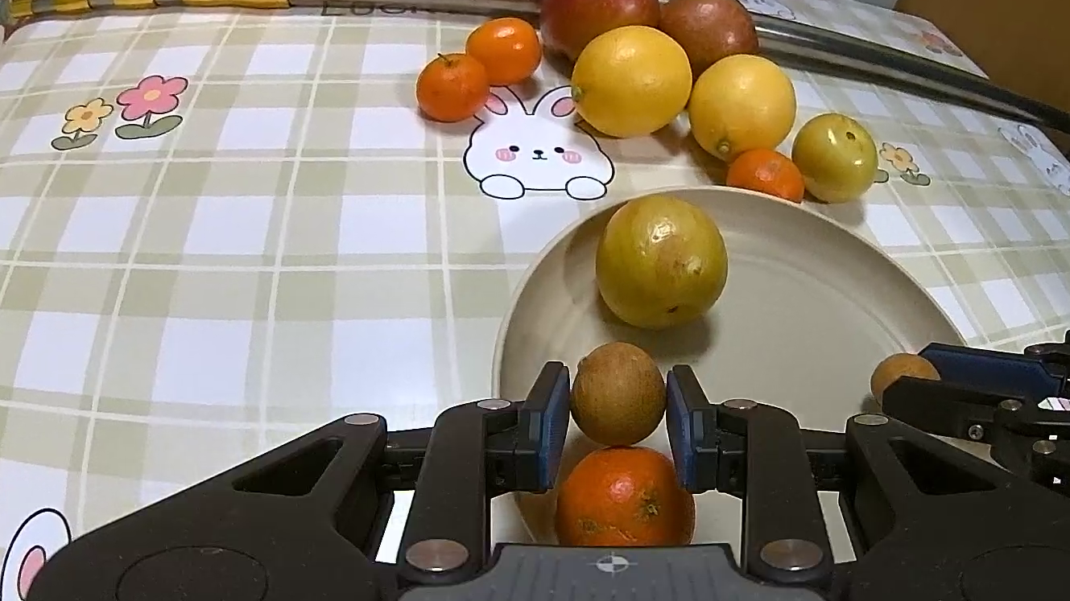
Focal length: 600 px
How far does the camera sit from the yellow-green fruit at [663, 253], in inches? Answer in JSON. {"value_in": 8}
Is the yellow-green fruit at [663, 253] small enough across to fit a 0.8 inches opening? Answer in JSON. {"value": false}
